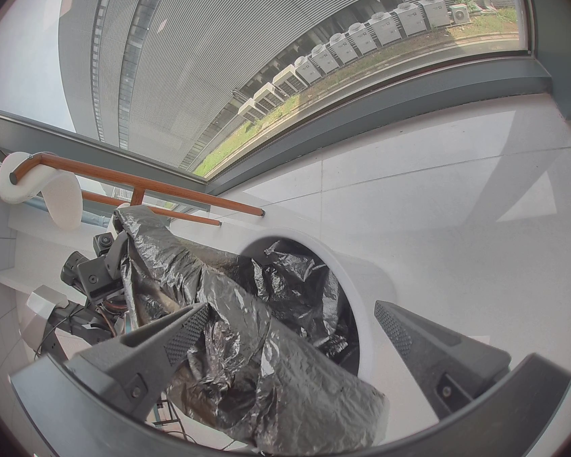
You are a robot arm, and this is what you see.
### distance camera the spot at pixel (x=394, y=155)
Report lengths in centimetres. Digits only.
33.2

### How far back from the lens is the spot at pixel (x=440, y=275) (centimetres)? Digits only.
23.8

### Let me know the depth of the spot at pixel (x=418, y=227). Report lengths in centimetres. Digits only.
28.1

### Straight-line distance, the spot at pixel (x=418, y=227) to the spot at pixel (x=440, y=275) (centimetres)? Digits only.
9.7

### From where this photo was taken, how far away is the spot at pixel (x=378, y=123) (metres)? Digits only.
0.355

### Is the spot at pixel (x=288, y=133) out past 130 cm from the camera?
No

